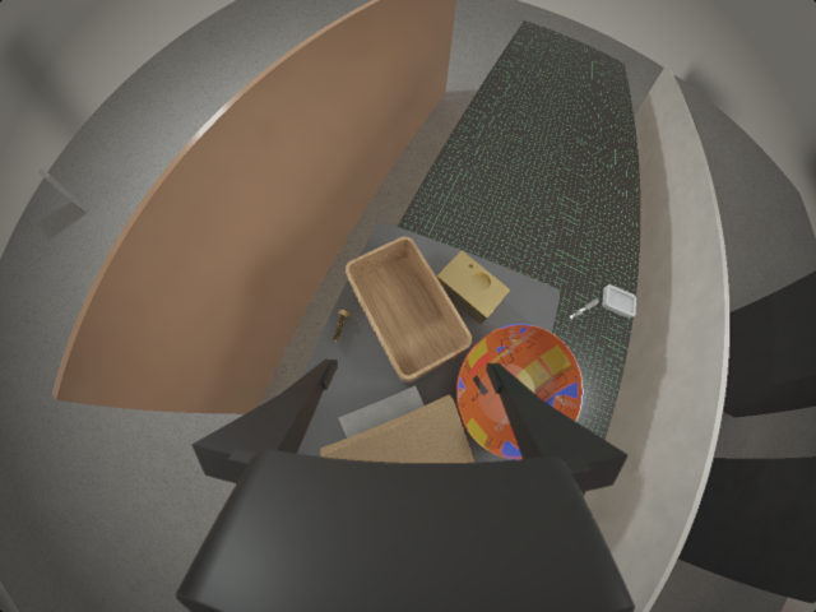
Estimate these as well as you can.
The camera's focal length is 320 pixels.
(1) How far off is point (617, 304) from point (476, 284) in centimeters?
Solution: 30.3 centimeters
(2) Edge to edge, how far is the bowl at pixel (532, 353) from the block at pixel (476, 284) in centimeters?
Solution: 3.4 centimeters
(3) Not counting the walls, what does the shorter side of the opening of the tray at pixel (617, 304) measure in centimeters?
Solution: 3.6 centimeters
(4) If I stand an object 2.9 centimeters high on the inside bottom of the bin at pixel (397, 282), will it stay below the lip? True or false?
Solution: true
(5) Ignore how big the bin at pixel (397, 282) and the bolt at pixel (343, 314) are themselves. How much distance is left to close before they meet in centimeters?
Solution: 2.2 centimeters
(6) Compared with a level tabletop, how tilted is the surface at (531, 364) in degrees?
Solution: 40 degrees
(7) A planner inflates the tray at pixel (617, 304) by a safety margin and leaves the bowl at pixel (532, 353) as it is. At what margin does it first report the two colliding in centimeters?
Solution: 18.0 centimeters
